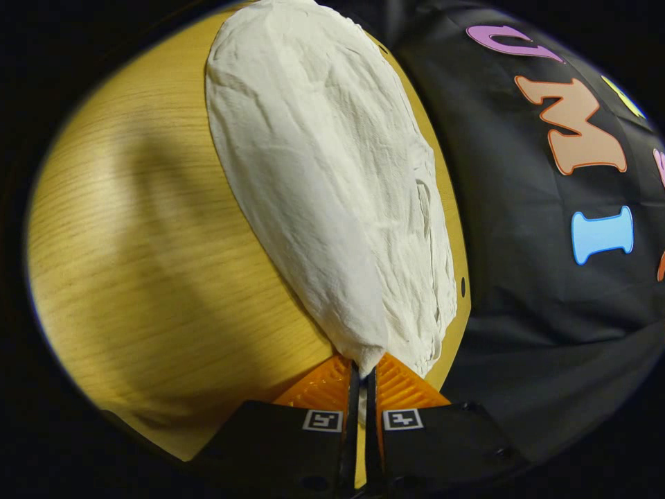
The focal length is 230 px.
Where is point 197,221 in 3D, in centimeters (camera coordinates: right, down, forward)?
(-5.8, -1.4, 8.1)

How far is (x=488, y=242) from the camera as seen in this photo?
536 mm

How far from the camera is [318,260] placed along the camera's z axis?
11.1 centimetres

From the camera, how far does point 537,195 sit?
1.306ft

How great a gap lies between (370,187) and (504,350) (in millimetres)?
875

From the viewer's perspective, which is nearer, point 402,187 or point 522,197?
point 402,187

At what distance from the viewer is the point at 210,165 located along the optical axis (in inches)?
3.40

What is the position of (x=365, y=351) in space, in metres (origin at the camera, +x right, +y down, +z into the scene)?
(0.017, 0.066, 0.113)

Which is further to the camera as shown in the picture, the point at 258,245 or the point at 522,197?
the point at 522,197

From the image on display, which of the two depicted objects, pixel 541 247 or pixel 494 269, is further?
pixel 494 269

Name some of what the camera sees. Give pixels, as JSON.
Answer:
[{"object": "trousers", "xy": [332, 187]}]

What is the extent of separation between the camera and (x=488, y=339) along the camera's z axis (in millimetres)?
601

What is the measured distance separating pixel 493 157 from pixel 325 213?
0.64 metres

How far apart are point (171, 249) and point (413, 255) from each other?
0.577ft

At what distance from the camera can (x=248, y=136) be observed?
0.09 meters

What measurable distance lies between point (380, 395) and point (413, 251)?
13.7 centimetres

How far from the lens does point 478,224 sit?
1.795 feet

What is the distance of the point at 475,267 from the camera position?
0.58 m
